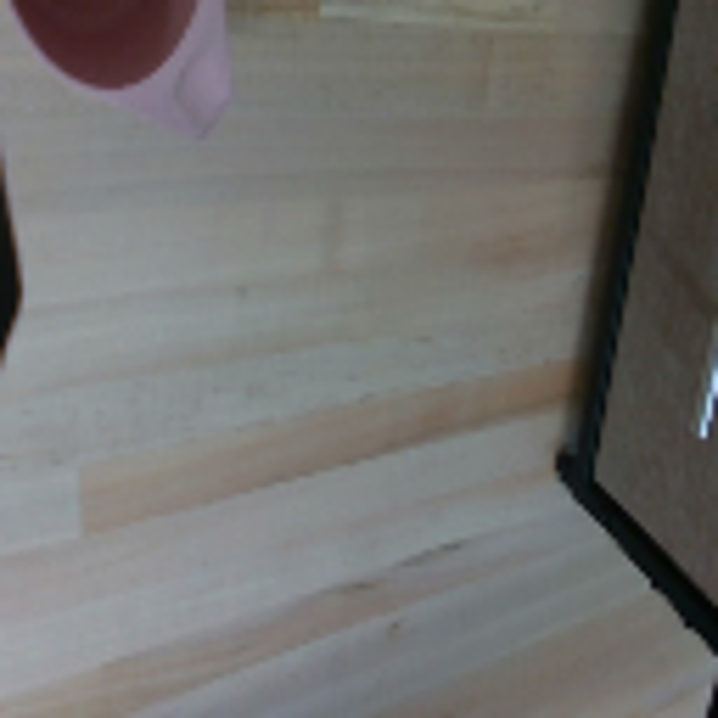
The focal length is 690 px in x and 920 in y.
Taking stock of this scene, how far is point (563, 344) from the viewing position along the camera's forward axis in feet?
1.815

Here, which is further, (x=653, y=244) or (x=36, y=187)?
(x=653, y=244)

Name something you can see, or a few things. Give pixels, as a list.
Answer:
- pink cup (143, 58)

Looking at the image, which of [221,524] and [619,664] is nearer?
[221,524]

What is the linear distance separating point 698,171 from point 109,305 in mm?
381

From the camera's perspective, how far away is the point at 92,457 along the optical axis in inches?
15.90

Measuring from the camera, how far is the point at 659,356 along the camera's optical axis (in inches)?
19.59

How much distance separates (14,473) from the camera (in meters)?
0.386

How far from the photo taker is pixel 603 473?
1.803 feet

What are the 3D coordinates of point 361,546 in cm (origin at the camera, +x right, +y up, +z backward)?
(0.2, -10.6, -51.6)

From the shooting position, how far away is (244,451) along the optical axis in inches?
17.65

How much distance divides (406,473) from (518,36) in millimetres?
240

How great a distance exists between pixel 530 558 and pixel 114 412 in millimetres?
371

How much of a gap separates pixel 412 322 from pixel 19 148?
252 millimetres

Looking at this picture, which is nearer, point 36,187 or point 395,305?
point 36,187

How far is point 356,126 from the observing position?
0.421 metres

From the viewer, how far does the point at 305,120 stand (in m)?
0.405

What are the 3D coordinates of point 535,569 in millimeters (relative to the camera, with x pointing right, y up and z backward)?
(156, -141, -614)
